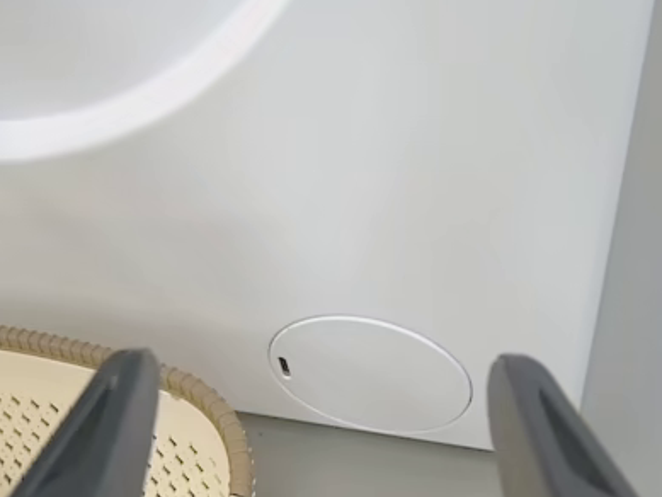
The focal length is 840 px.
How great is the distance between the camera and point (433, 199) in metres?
0.325

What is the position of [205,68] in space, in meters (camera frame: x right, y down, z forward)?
(-0.046, -0.067, 0.304)

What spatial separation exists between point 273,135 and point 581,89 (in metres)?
0.112

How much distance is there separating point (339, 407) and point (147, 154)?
0.643ft

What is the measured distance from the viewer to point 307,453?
1.617 ft

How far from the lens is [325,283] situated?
0.381 m

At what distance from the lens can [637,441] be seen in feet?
1.545

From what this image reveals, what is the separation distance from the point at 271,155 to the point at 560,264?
0.402ft

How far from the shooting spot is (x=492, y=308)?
367 mm

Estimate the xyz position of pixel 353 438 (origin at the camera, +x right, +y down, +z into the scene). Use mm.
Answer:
(14, 110, 495)

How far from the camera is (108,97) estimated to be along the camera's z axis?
1.111ft

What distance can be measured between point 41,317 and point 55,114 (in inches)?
6.25

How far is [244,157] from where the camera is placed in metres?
0.330

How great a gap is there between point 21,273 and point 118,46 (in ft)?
0.550

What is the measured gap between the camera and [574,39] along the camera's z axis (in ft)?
0.853

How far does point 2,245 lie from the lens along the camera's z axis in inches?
16.64

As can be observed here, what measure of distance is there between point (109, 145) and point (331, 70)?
107 millimetres

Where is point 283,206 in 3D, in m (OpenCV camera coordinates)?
(-0.019, -0.018, 0.346)

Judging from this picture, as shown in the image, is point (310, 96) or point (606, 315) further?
point (606, 315)
